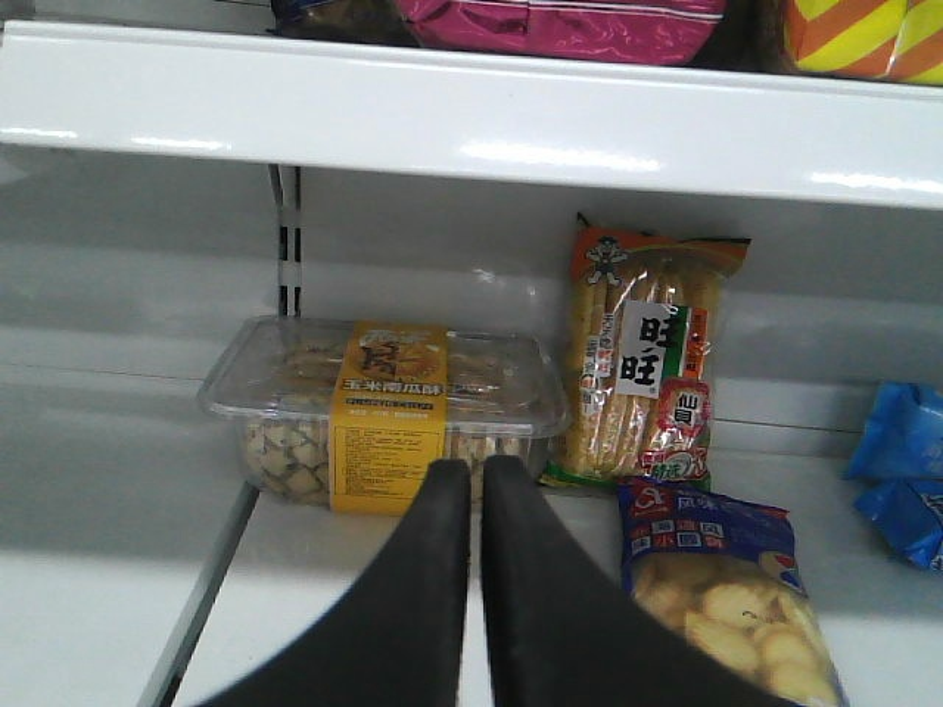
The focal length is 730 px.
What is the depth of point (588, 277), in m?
0.543
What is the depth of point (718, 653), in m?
0.365
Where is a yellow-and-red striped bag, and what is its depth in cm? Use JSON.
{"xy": [889, 40], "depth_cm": 22.4}
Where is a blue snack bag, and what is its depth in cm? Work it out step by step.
Location: (902, 442)
Edges: (895, 383), (895, 477)
Apparent size = 477 - 383 = 94 px
Actual size ~ 7.1 cm
Depth = focal length * actual size / apparent size = 730 * 7.1 / 94 = 55.1 cm
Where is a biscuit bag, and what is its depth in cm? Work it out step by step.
Location: (643, 290)
Edges: (631, 474), (661, 236)
Apparent size = sqrt((661 - 631)**2 + (474 - 236)**2) = 240 px
Actual size ~ 18.0 cm
Depth = focal length * actual size / apparent size = 730 * 18.0 / 240 = 54.8 cm
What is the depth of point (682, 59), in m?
0.278
